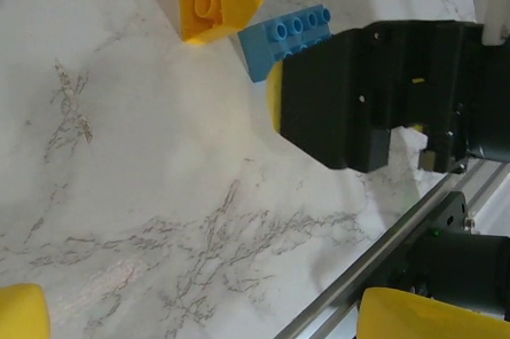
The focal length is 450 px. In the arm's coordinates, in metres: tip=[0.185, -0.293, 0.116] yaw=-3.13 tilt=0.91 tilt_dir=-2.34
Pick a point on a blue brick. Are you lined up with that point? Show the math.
Blue brick: at (271, 40)
Going straight down, the gripper lands at: (22, 260)
Offset right in the image ≈ 0.123 m
Offset up in the image ≈ 0.113 m
Image right, in the arm's axes = (cos(yaw), sin(yaw)) = (cos(-3.13), sin(-3.13)) = (-1.000, -0.012)
Image up, in the arm's axes = (-sin(yaw), cos(yaw)) = (0.012, -1.000)
Move = offset right × image right + offset up × image up = 0.123 × (-1.000, -0.012) + 0.113 × (0.012, -1.000) = (-0.122, -0.114) m
Goal = tip + move = (0.185, -0.293) + (-0.122, -0.114) = (0.063, -0.407) m
Distance to move = √((-0.122)² + (-0.114)²) = 0.167 m
Lined up (within 0.02 m)? 0.167 ≥ 0.02, so no
